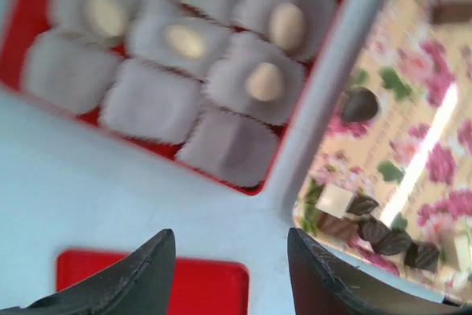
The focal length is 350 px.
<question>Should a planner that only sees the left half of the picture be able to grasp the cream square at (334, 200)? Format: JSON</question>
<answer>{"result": "no"}</answer>
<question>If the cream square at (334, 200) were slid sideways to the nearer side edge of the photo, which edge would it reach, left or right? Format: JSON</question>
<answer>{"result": "right"}</answer>
